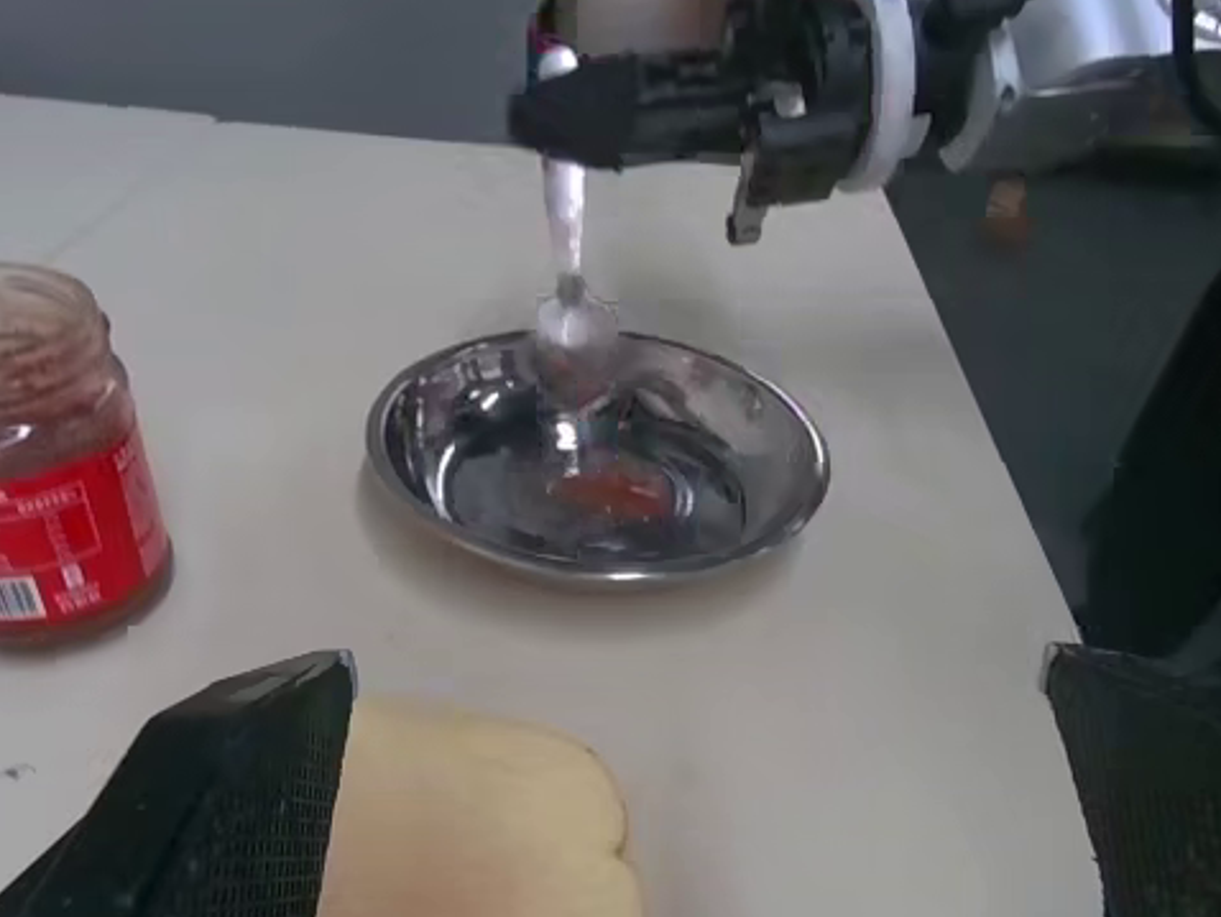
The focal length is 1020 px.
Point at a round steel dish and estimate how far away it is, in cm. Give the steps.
Position in the image: (696, 471)
Opposite edges: (368, 455), (825, 465)
Size in pixels = √((825 - 368)² + (465 - 455)²) = 457 px
Physical size ≈ 13.2 cm
Depth = focal length · physical size / size in pixels = 1020 · 13.2 / 457 = 29.5 cm
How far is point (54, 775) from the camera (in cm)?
22.4
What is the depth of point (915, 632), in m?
0.28
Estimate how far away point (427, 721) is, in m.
0.23
